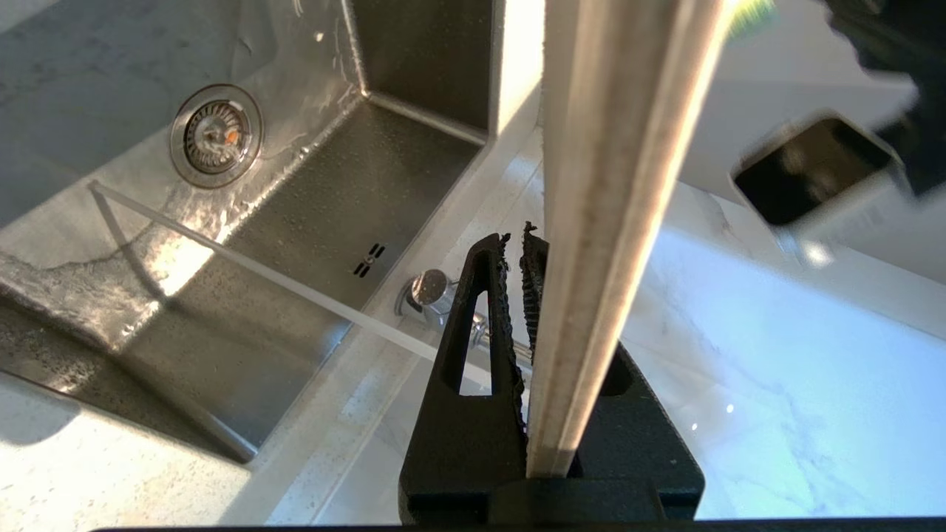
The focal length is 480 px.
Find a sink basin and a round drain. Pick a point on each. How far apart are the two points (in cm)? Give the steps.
Sink basin: at (145, 327), depth ≈ 48.4 cm
Round drain: at (218, 123), depth ≈ 46.8 cm
Difference across the image ≈ 22.0 cm
Depth difference = 48.4 - 46.8 = 1.6 cm
Distance = √(difference across the image² + depth difference²) = √(22.0² + 1.6²) = 22.1 cm
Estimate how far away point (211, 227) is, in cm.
51.1
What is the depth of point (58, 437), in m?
0.231
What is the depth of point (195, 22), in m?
0.404
